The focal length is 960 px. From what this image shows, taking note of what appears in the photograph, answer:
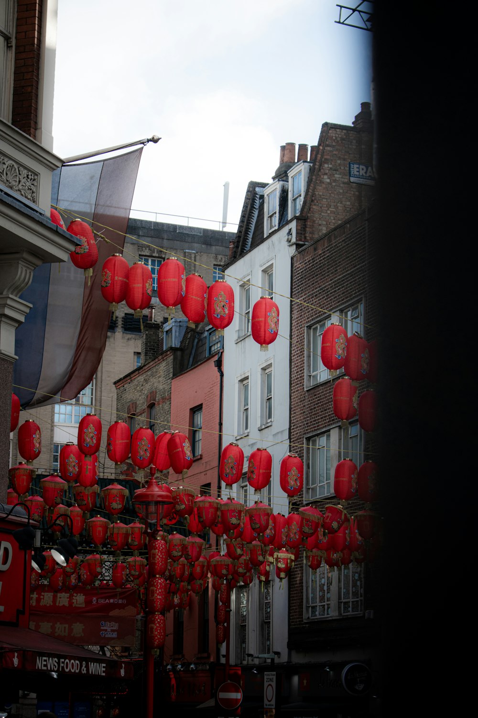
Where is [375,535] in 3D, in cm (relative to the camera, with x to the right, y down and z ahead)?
(20, 25, 138)

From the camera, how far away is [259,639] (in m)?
31.2

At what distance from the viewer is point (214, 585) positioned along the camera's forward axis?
28344 millimetres

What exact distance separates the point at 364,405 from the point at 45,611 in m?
16.8

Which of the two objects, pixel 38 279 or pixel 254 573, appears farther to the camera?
pixel 254 573

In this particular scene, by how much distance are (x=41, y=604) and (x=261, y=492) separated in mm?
9336

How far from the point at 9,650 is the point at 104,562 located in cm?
1883

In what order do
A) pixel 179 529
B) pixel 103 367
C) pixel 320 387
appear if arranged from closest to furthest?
pixel 320 387 < pixel 179 529 < pixel 103 367

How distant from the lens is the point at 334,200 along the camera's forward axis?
3303 centimetres

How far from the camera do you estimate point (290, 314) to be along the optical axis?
104ft

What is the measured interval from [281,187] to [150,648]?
19.5 metres

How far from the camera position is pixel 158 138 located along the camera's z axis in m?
15.3

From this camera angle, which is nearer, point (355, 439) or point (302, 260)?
point (355, 439)

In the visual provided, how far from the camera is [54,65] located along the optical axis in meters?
13.6

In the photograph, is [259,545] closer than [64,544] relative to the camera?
No

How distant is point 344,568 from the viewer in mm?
25375

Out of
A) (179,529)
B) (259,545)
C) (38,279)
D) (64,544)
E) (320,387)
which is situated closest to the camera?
(64,544)

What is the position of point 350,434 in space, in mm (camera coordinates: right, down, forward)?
(3072, 2081, 26641)

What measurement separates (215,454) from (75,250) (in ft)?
73.7

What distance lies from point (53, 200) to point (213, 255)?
137 ft

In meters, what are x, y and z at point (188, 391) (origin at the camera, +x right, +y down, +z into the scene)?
(-2.05, 1.33, 39.25)

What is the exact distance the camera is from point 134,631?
24094 mm

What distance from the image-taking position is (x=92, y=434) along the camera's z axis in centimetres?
1950
